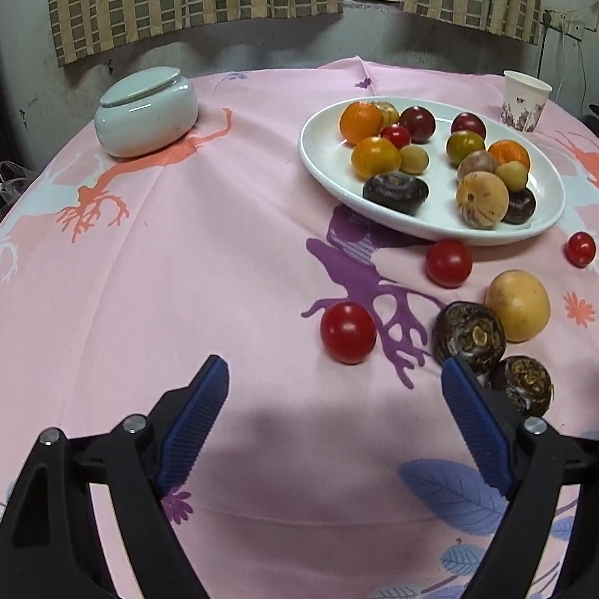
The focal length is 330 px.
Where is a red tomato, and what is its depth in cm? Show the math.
Location: (347, 328)
Opposite edges: (338, 303), (358, 362)
Size in pixels = √((358 − 338)² + (362 − 303)²) = 62 px
True size ≈ 3.2 cm
Distance = focal length × true size / size in pixels = 330 × 3.2 / 62 = 17.0 cm
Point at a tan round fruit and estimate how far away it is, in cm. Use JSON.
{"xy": [518, 299], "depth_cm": 16.8}
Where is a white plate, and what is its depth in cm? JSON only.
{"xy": [326, 155], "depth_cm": 29.3}
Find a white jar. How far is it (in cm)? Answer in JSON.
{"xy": [149, 109], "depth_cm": 28.8}
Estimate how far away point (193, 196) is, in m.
0.259
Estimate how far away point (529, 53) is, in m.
0.804
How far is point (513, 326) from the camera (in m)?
0.168
